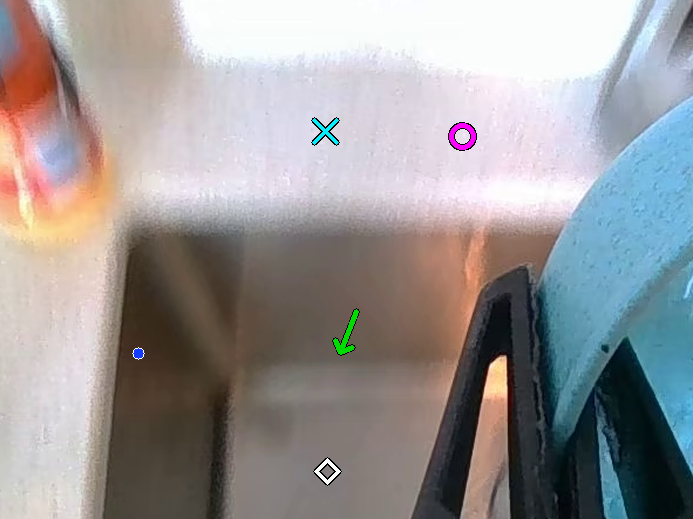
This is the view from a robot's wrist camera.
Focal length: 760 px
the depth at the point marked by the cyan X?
Around 0.404 m.

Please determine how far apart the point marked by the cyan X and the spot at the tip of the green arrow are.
Around 0.145 m.

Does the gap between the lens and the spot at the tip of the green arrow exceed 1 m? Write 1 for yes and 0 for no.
0

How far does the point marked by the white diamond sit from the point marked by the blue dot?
Around 0.198 m.

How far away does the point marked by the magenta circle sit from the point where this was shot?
Around 0.407 m.

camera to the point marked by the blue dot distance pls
Around 0.364 m.

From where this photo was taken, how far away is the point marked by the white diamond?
Around 0.514 m.

